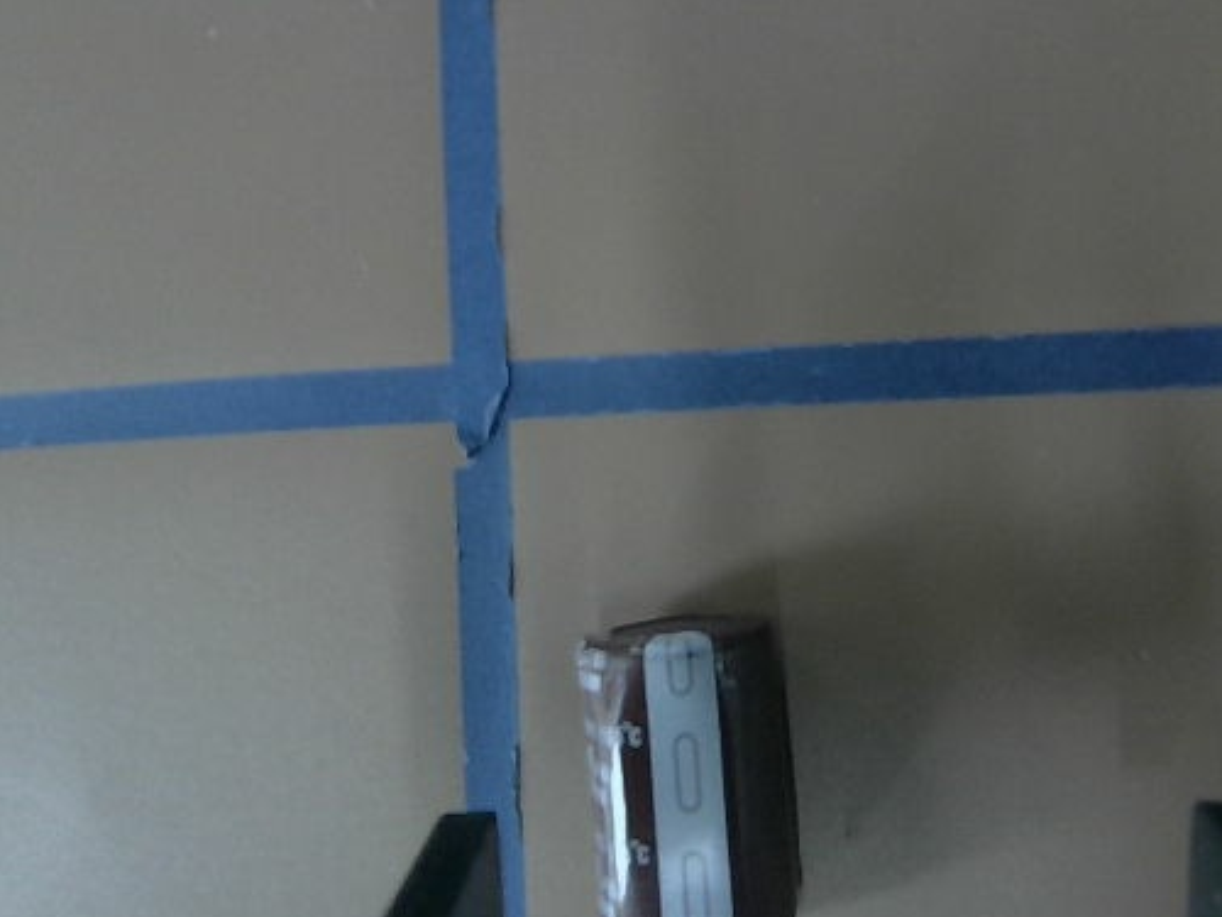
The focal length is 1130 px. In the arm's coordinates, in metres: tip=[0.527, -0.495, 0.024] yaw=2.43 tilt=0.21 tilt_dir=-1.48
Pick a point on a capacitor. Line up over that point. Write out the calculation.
Capacitor: pixel (683, 693)
Spot straight below the gripper: (845, 789)
Gap right in the picture ≈ -0.020 m
Gap up in the picture ≈ 0.021 m
Picture right, in the arm's axes = (cos(yaw), sin(yaw)) = (cos(2.43), sin(2.43)) = (-0.757, 0.653)
Picture up, in the arm's axes = (-sin(yaw), cos(yaw)) = (-0.653, -0.757)
Move = gap right · picture right + gap up · picture up = -0.020 · (-0.757, 0.653) + 0.021 · (-0.653, -0.757) = (0.001, -0.029) m
Goal = tip + move = (0.527, -0.495) + (0.001, -0.029) = (0.528, -0.524) m
Length of the move = √(0.001² + (-0.029)²) = 0.029 m
Lined up already (within 0.02 m)? 0.029 ≥ 0.02, so no
